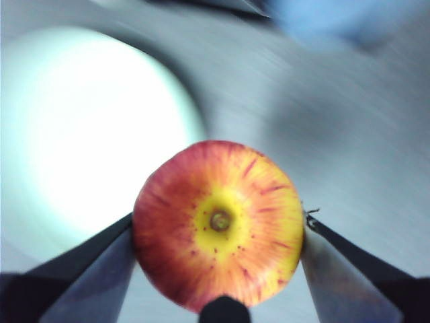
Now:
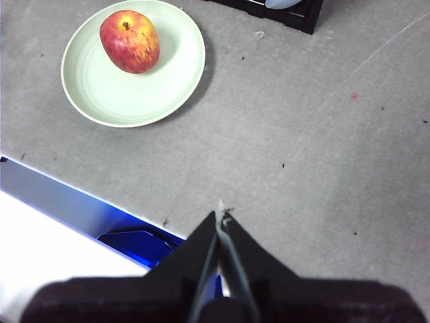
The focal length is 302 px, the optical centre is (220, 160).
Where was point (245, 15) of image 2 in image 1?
[255, 33]
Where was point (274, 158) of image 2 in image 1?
hidden
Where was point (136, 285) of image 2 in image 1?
on the gripper
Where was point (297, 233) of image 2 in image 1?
out of view
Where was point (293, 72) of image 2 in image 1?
[349, 135]
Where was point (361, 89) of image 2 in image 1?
out of view
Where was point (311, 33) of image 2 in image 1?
[376, 55]
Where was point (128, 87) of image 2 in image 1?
[97, 188]
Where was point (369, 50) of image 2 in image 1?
out of view
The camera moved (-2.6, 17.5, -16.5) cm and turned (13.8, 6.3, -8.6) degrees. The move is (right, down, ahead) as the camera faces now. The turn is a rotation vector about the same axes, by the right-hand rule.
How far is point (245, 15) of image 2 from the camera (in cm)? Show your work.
In image 1: (255, 33)
Lens distortion: small
Without the rotation = (255, 33) rotated by (-13.8, -6.3, 8.6) degrees = (232, 116)
Disparity in y = 116 - 15 = 101 px
Pixels from centre = 116 - 160 = -44 px
Depth = (focal length * move down - pixels from centre * move ahead) / disparity = (302 * 17.5 - (-44) * (-16.5)) / 101 = (5285 - 726) / 101 = 4559 / 101 = 45.1 cm
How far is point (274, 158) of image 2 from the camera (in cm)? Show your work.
In image 1: hidden, so can't triangulate
Depth by eye: about 38.6 cm
